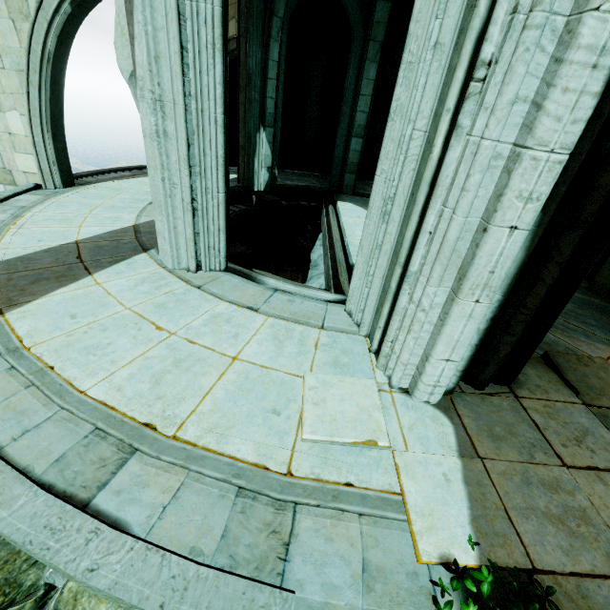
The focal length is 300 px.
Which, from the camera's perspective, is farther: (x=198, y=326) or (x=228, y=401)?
(x=198, y=326)

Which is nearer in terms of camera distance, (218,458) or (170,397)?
(218,458)

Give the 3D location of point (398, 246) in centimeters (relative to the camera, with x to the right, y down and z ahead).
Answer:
(101, -63, 327)

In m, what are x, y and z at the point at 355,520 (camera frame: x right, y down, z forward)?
(0.36, 1.55, 2.19)

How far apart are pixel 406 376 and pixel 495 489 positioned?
1.17m

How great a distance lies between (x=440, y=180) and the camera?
2461 mm

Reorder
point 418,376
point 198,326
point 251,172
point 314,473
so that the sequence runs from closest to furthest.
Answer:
point 314,473
point 418,376
point 198,326
point 251,172

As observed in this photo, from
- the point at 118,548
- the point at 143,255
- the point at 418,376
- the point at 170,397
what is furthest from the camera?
the point at 143,255

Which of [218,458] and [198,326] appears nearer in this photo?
[218,458]

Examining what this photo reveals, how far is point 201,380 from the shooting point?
3.10m

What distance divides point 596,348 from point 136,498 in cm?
606

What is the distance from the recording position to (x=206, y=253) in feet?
16.0

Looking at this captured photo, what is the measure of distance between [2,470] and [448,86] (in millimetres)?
4409

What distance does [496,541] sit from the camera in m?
2.16

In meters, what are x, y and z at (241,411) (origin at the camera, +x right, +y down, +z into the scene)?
(-0.59, 0.99, 2.86)

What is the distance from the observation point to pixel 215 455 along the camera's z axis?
2473mm

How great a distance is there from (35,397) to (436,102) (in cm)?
439

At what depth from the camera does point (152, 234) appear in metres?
6.07

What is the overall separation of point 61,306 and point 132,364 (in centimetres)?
154

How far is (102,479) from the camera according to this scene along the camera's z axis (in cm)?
222

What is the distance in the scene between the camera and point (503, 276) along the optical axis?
242 centimetres

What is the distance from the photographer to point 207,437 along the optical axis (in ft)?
8.52

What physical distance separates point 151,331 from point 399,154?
3.41 metres
